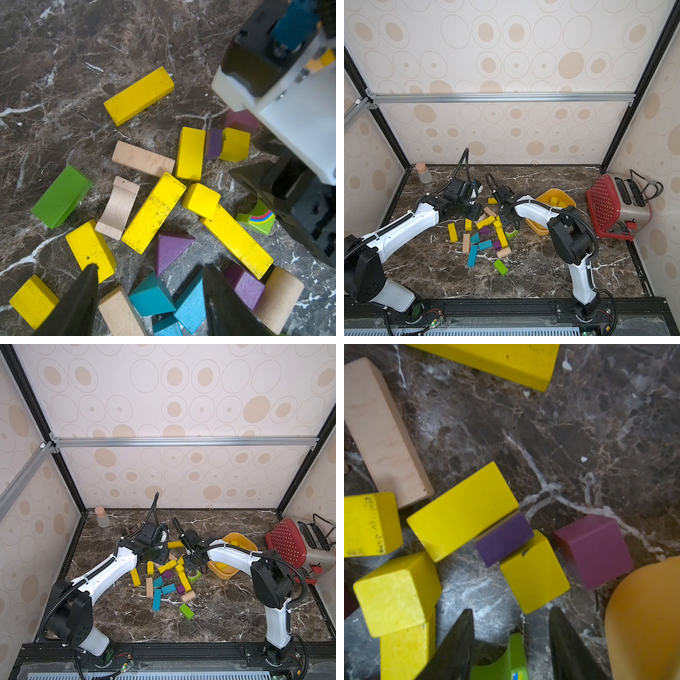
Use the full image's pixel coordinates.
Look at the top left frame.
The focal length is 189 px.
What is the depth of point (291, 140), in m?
0.11
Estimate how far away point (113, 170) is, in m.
0.24
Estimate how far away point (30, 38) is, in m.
0.25
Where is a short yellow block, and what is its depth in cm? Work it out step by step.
Pixel: (90, 250)
Edges: (78, 227), (105, 278)
Apparent size = √((105 - 78)² + (278 - 227)²) = 58 px
Real size ≈ 5.8 cm
Distance = focal length × real size / apparent size = 189 × 5.8 / 58 = 18.9 cm
